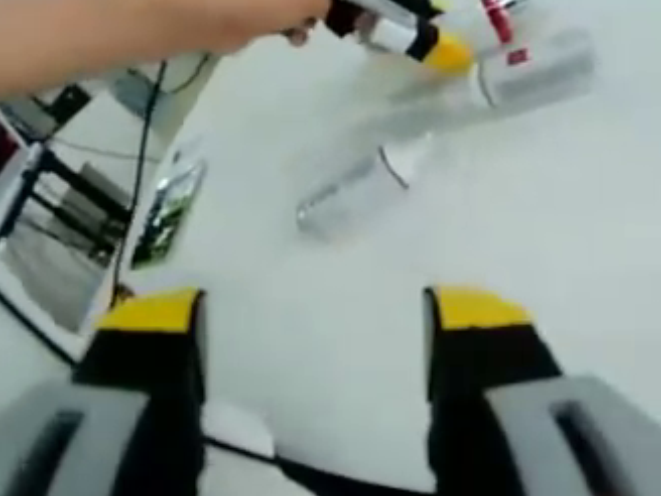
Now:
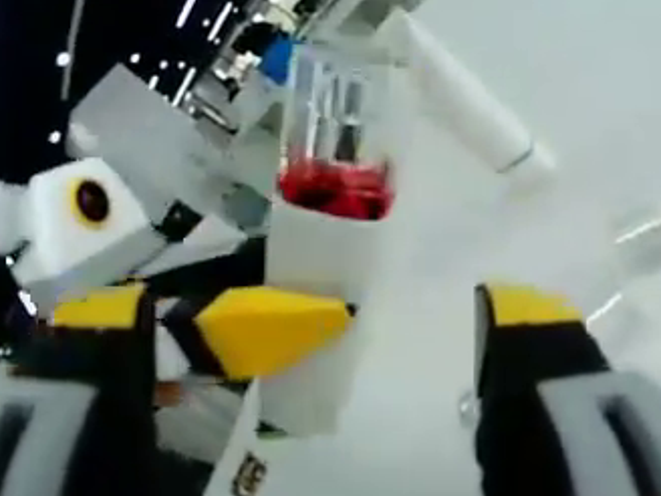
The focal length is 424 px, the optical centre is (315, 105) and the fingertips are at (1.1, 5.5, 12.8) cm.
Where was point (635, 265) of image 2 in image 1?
[448, 117]
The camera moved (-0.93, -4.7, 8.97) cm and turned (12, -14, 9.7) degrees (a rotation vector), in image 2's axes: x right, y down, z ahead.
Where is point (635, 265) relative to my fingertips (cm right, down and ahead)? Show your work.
Match in image 1: (448, 117)
Lens distortion: too large to triangulate
Depth by eye ≈ 18.3 cm
Right of the camera ≈ 18.9 cm
Down from the camera ≈ 9.4 cm
From the fingertips = (right, down, depth) − fingertips = (18.9, 9.4, 18.3) − (1.1, 5.5, 12.8) = (17.8, 3.9, 5.5) cm
Is that point where the fingertips would close? no
